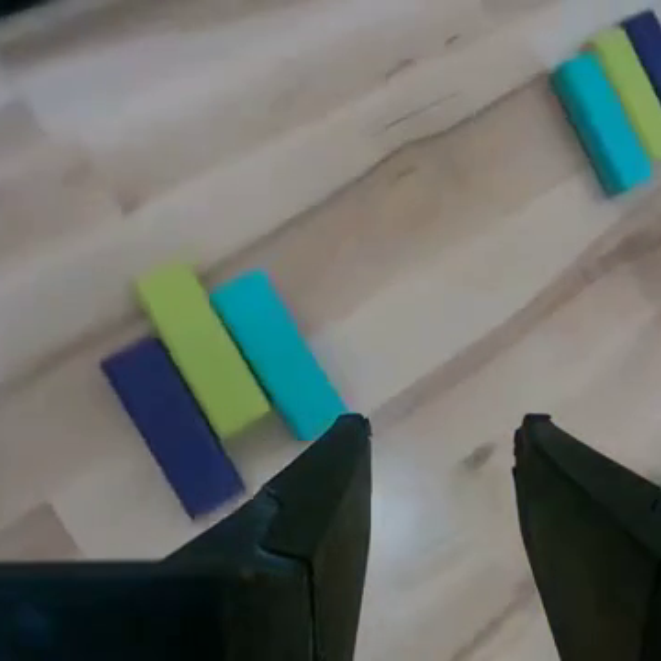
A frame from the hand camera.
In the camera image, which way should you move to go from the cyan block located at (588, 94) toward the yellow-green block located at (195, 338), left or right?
left
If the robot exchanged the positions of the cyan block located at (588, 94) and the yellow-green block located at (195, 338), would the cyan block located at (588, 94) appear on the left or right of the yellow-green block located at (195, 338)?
left
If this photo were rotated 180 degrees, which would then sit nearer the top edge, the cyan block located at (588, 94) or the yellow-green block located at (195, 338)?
the yellow-green block
